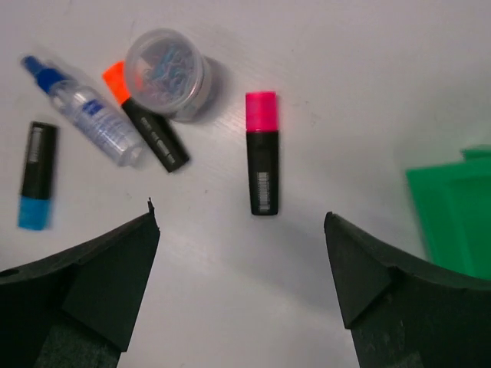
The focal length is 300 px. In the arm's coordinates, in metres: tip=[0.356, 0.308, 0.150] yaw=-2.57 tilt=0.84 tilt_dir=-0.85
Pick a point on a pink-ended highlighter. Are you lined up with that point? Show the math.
Pink-ended highlighter: pixel (261, 106)
Going straight down, the gripper lands at: (266, 199)
Error right in the image ≈ -0.003 m
Error up in the image ≈ 0.076 m
Image right, in the arm's axes = (cos(yaw), sin(yaw)) = (cos(-2.57), sin(-2.57)) = (-0.841, -0.541)
Image up, in the arm's axes = (-sin(yaw), cos(yaw)) = (0.541, -0.841)
Move = error right × image right + error up × image up = -0.003 × (-0.841, -0.541) + 0.076 × (0.541, -0.841) = (0.044, -0.062) m
New position = tip + move = (0.356, 0.308) + (0.044, -0.062) = (0.400, 0.246) m
Distance to move = √(0.044² + (-0.062)²) = 0.076 m
Lined up (within 0.02 m)? 0.076 ≥ 0.02, so no
